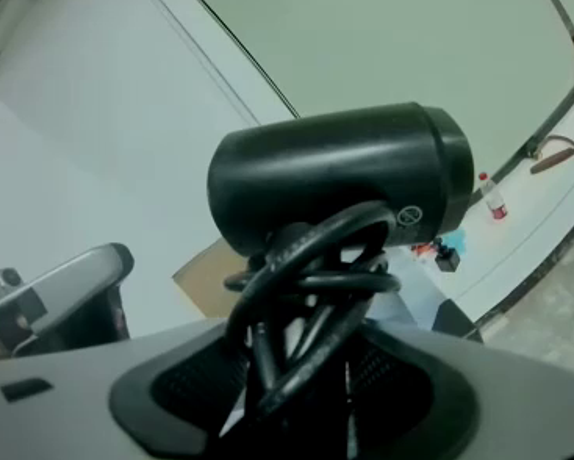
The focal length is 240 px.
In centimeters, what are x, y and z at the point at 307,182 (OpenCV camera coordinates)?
(0.9, -2.1, 10.4)

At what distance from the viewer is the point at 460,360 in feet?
0.193

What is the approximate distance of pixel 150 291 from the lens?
88.0cm

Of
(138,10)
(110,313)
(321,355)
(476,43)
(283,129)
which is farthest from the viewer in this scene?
(476,43)

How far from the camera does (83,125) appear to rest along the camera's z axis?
71.5cm

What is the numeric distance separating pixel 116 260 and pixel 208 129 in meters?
0.664

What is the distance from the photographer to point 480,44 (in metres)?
0.667

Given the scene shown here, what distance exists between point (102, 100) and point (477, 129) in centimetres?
153.7

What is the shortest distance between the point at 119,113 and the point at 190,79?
1.008 ft

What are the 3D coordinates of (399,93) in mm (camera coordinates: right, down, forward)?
(442, -526, 771)

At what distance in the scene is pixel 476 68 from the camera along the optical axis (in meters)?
0.705

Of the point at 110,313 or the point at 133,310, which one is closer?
the point at 110,313

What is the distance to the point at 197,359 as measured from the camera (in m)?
0.076

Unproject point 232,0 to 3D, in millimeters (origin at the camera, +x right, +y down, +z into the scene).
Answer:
(-233, -924, 691)

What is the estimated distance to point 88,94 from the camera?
679mm

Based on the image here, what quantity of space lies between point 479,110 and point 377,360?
3.868ft

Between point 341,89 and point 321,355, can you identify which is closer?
point 321,355

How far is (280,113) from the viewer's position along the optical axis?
64.0 cm

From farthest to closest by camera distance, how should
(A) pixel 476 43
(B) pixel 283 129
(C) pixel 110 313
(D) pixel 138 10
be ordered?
(A) pixel 476 43
(D) pixel 138 10
(C) pixel 110 313
(B) pixel 283 129

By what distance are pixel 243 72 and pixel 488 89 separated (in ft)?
3.411

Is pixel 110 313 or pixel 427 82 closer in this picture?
pixel 110 313

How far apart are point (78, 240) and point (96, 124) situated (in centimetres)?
50.7

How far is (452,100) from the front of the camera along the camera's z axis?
0.760m
